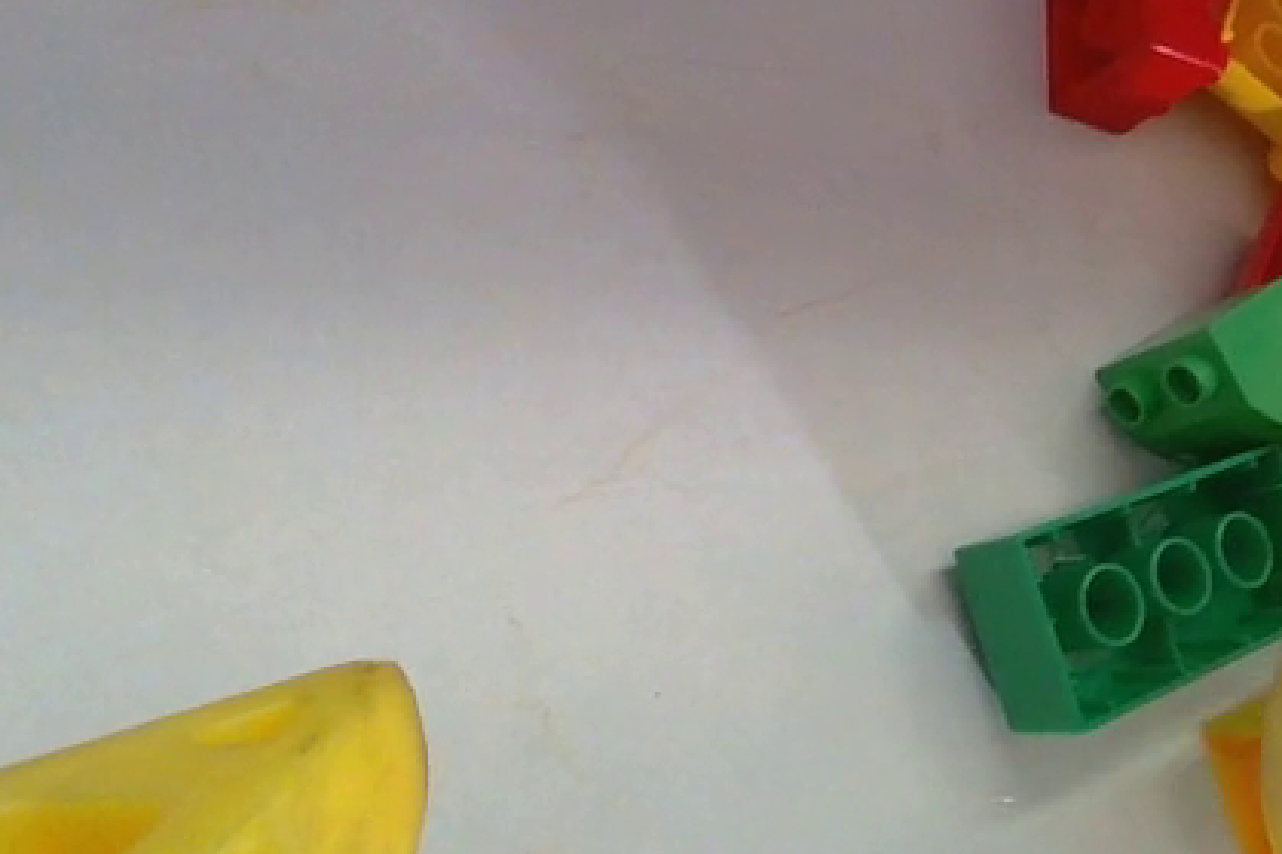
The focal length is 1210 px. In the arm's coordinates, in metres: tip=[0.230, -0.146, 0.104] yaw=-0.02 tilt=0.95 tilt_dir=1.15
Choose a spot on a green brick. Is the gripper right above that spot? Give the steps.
Green brick: at (1109, 604)
Spot straight below the gripper: (533, 747)
Error right in the picture ≈ 0.090 m
Error up in the picture ≈ 0.022 m
Picture right, in the arm's axes = (cos(yaw), sin(yaw)) = (cos(-0.02), sin(-0.02)) = (1.000, -0.020)
Picture up, in the arm's axes = (-sin(yaw), cos(yaw)) = (0.020, 1.000)
Move = error right × picture right + error up × picture up = 0.090 × (1.000, -0.020) + 0.022 × (0.020, 1.000) = (0.090, 0.020) m
Goal = tip + move = (0.230, -0.146) + (0.090, 0.020) = (0.320, -0.126) m
Distance to move = √(0.090² + 0.020²) = 0.092 m
Lined up (within 0.02 m)? 0.092 ≥ 0.02, so no
